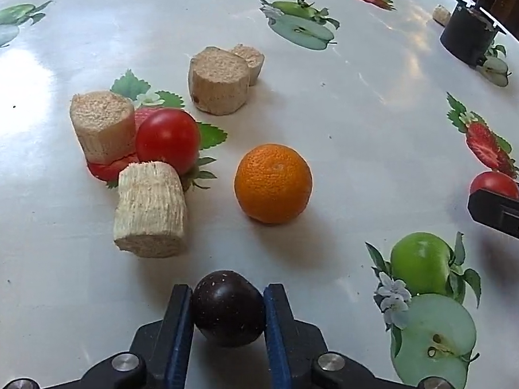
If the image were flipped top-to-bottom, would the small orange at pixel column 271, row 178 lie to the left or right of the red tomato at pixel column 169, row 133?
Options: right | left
right
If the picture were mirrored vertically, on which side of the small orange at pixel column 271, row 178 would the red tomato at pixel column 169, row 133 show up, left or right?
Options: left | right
left
